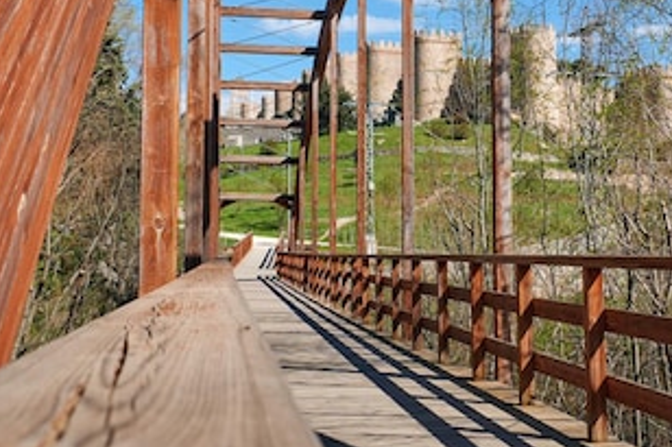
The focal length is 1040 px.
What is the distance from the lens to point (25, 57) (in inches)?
109

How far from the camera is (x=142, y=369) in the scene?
3.50 ft

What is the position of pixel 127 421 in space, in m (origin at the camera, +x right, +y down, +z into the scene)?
(-0.15, 0.14, 0.80)

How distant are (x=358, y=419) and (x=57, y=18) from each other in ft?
9.75

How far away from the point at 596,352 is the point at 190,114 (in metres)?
3.06

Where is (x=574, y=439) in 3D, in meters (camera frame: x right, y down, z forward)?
(1.08, 0.98, 4.72)

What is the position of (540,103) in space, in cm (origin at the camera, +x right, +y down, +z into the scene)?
(296, -173, 1484)

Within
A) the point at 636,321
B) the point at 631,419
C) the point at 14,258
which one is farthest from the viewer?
the point at 631,419

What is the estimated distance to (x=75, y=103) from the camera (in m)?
3.55

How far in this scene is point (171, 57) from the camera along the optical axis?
4.94 m

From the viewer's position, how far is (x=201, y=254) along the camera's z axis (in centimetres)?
642

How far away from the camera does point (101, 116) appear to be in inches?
741

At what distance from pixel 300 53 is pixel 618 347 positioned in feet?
40.3

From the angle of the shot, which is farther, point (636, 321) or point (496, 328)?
point (496, 328)

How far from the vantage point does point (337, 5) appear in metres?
18.4

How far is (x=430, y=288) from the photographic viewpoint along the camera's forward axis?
28.3 ft

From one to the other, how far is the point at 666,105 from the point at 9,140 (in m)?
9.22

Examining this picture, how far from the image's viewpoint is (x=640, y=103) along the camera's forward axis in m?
11.2

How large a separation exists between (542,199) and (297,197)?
604 inches

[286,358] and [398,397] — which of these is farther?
[286,358]

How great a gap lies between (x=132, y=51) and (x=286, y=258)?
8116 mm

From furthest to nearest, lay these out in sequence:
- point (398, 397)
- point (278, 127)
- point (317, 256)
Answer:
point (278, 127) → point (317, 256) → point (398, 397)

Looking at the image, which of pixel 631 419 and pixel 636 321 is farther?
pixel 631 419
